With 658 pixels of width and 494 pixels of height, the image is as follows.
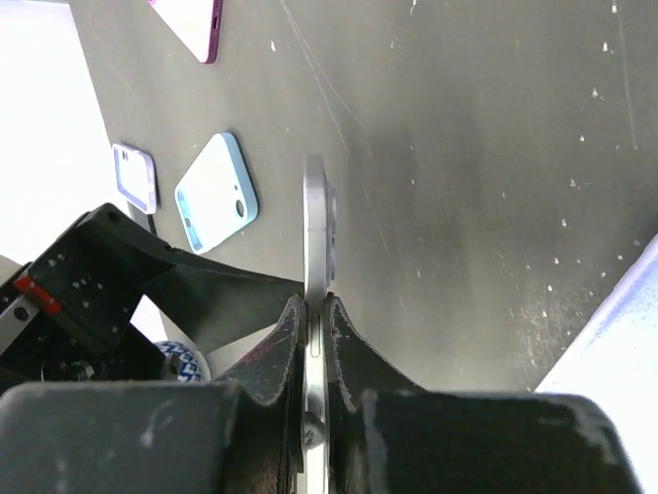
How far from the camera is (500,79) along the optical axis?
6.01 inches

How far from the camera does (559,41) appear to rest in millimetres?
134

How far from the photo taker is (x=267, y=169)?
0.982 feet

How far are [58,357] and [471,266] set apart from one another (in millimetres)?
188

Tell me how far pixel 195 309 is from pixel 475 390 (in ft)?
0.50

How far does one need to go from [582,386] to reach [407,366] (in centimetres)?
9.7

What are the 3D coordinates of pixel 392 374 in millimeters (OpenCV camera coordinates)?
(13, 25, 80)

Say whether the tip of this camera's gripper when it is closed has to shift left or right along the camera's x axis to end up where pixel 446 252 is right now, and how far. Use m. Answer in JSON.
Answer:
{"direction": "right", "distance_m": 0.060}

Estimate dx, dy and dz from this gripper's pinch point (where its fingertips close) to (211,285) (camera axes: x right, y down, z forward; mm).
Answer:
(-59, -2, 64)

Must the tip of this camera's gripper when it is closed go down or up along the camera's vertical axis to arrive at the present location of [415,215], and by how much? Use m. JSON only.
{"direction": "up", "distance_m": 0.038}

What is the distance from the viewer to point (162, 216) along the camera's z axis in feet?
1.75

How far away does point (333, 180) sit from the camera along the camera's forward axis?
24.4 centimetres

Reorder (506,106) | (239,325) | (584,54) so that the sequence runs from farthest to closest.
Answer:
1. (239,325)
2. (506,106)
3. (584,54)

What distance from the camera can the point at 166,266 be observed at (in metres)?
0.21

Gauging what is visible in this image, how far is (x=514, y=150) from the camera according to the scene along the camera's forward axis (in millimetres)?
155

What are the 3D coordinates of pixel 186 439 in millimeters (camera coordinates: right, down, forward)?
(-11, 15, 31)

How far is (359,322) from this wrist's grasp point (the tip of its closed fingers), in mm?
118

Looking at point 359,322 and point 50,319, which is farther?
point 359,322

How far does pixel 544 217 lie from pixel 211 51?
0.898ft

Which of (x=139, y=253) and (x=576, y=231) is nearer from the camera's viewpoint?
(x=576, y=231)

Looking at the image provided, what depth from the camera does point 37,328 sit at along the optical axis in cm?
17.1

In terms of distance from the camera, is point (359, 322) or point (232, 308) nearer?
point (232, 308)

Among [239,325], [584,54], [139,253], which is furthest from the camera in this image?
[239,325]

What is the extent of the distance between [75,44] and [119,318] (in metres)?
0.68

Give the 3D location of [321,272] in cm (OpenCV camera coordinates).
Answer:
(-0.2, 0.7, 13.2)

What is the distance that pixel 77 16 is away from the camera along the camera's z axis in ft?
2.02

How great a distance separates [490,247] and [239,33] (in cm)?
23.0
